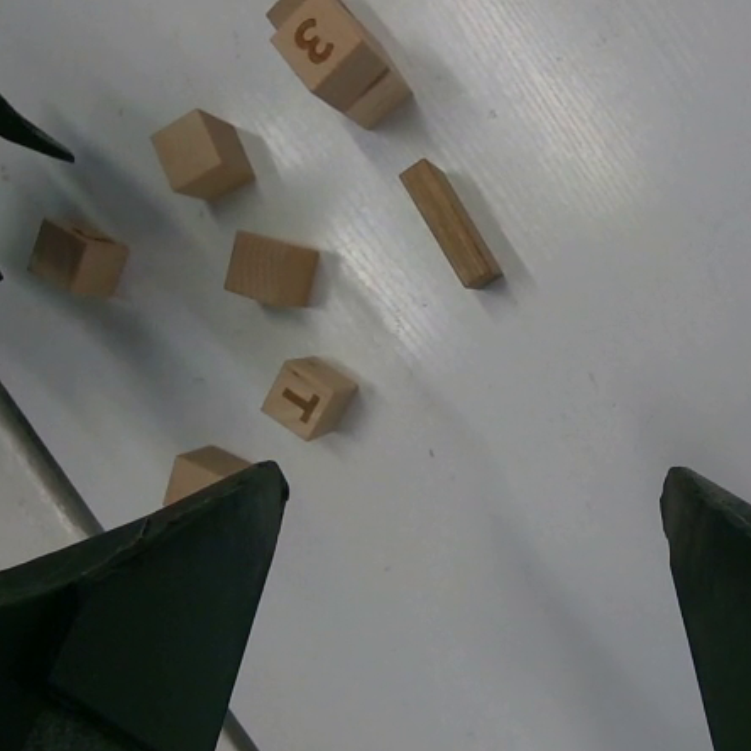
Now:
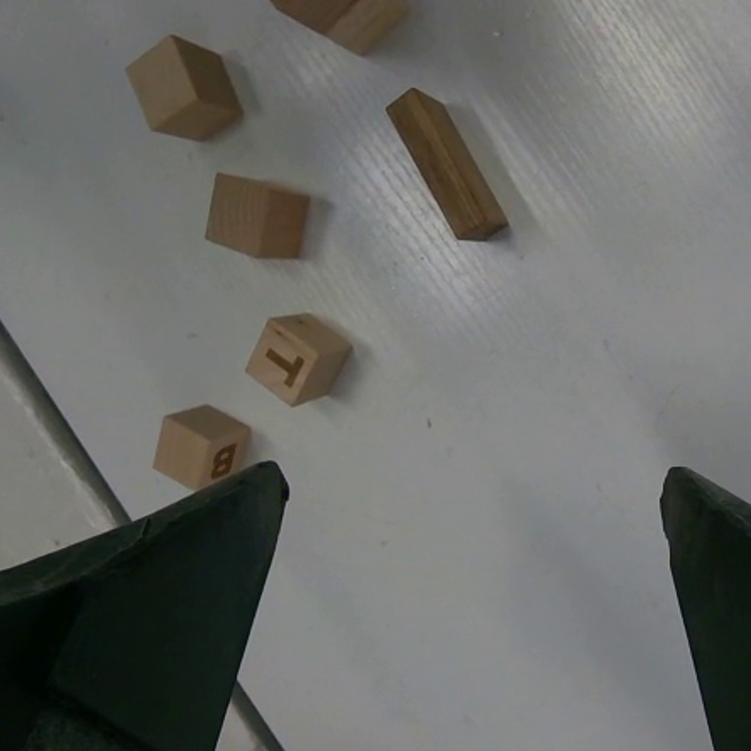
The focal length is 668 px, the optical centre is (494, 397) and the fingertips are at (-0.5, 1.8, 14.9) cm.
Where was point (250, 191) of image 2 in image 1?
[268, 246]
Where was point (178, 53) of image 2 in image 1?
[203, 124]
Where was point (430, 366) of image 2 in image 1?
[432, 401]
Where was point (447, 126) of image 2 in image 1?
[450, 191]
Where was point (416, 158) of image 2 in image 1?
[427, 217]
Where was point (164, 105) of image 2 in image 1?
[189, 169]
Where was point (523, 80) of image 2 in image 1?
[514, 154]
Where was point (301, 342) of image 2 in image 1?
[316, 381]
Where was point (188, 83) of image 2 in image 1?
[213, 150]
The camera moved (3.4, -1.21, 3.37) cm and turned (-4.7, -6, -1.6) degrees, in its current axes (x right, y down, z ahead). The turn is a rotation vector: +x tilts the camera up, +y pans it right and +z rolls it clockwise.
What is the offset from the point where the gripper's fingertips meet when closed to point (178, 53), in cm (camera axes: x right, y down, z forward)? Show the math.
Match in image 1: (203, 124)
Lens distortion: small
Corrected for the turn = (203, 124) rotated by (4.7, 6, 1.6) degrees = (282, 63)
Disparity in x = 282 - 178 = 104 px
Pixels from centre = 282 - 494 = -212 px
Depth = (focal length × move right - pixels from centre × move ahead) / disparity = (668 × 3.4 - (-212) × 3.37) / 104 = (2271.2 - (-714.44)) / 104 = 2985.64 / 104 = 28.7 cm
Right of the camera ≈ -13.8 cm
Down from the camera ≈ -15.0 cm
From the fingertips = (right, down, depth) - fingertips = (-13.8, -15.0, 28.7) - (-0.5, 1.8, 14.9) = (-13.3, -16.8, 13.8) cm
Would the fingertips close on that exact spot? no
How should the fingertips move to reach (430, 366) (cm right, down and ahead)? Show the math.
Match in image 1: (432, 401)
Lens distortion: small
Corrected for the turn = (432, 401) rotated by (4.7, 6, 1.6) degrees = (503, 345)
Disparity in x = 503 - 430 = 73 px
Pixels from centre = 503 - 494 = 9 px
Depth = (focal length × move right - pixels from centre × move ahead) / disparity = (668 × 3.4 - 9 × 3.37) / 73 = (2271.2 - 30.33) / 73 = 2240.87 / 73 = 30.7 cm
Right of the camera = (x - centre x) × depth / focal length = (430 - 494) × 30.7 / 668 = -2.9 cm
Down from the camera = (y - centre y) × depth / focal length = (366 - 397) × 30.7 / 668 = -1.4 cm
From the fingertips = (right, down, depth) - fingertips = (-2.9, -1.4, 30.7) - (-0.5, 1.8, 14.9) = (-2.4, -3.2, 15.8) cm
Would the fingertips close on that exact spot? no
